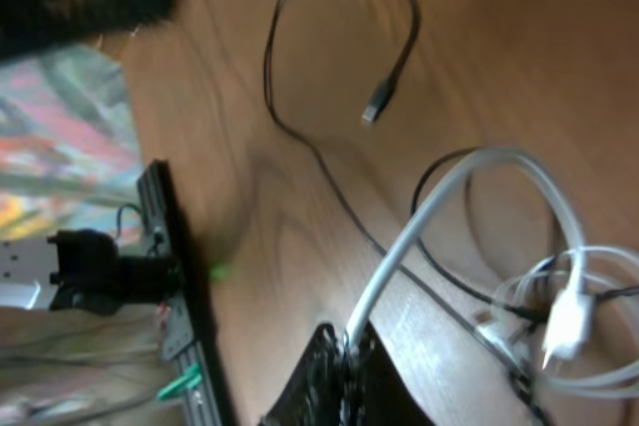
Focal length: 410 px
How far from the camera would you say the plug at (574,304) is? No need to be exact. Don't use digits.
Twenty-eight centimetres
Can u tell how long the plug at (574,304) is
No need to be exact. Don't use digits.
Five centimetres
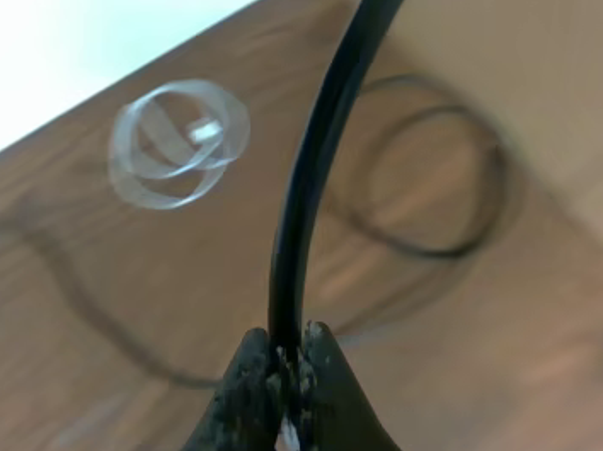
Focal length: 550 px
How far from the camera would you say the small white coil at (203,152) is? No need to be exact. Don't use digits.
Sixty-two centimetres
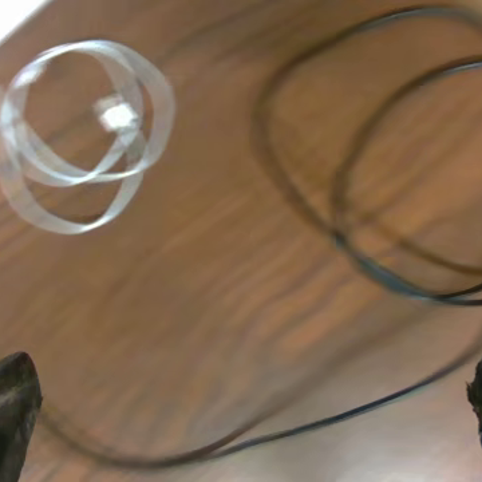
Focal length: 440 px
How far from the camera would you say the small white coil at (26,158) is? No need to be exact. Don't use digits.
Thirty-six centimetres
